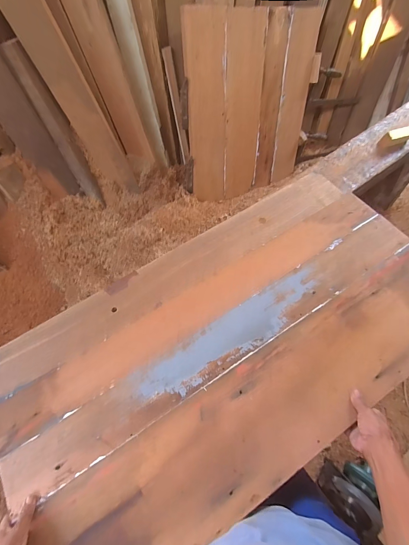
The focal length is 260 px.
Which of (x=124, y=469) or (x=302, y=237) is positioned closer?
(x=124, y=469)

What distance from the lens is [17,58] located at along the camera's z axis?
32.24 inches

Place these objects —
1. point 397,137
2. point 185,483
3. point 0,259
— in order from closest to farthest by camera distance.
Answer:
point 185,483 < point 397,137 < point 0,259

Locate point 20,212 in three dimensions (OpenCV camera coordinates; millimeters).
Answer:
(-735, -239, 1059)

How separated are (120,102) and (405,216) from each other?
1.63m

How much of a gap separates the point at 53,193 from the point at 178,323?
817 mm

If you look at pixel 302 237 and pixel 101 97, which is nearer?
pixel 302 237

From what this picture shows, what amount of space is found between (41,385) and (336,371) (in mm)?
718

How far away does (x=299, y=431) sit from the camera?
578 mm

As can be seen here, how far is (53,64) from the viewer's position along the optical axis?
841mm

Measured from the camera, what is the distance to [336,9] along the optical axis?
1179mm

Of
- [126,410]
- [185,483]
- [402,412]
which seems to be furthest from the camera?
[402,412]

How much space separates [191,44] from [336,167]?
2.177 ft

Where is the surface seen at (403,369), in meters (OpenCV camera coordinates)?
(0.474, 0.232, 0.624)

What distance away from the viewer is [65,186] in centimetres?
111.7

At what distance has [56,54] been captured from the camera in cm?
82.4

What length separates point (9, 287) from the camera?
3.546 ft

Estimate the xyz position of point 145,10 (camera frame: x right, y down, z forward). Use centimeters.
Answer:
(-20.1, -89.8, 92.8)

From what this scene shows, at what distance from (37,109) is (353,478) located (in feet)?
5.75

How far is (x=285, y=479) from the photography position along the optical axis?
0.54 m

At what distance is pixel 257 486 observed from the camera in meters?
0.53

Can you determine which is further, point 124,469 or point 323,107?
point 323,107

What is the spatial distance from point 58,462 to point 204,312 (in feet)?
1.53
